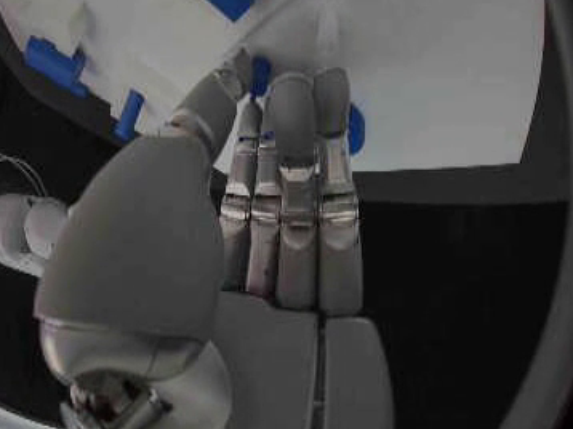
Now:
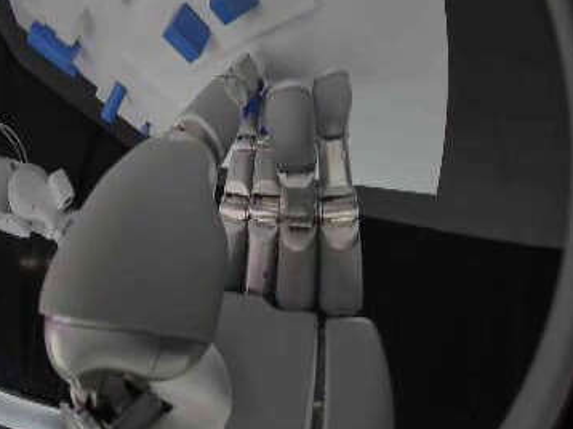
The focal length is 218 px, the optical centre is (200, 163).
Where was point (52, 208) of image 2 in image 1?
hidden
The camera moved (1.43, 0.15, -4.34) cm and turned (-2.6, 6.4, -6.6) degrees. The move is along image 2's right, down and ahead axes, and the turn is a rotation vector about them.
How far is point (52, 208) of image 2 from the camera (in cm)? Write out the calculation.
Match in image 1: hidden, so can't triangulate
Depth ~ 33.7 cm
